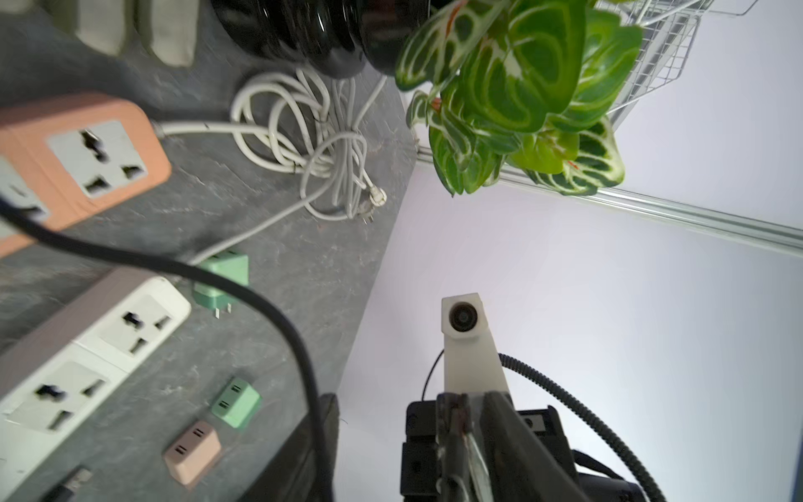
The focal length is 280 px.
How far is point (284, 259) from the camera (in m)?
0.37
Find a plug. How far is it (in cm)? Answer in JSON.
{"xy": [235, 406], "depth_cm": 32.5}
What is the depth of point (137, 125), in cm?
17.0
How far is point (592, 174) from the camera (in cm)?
15.8
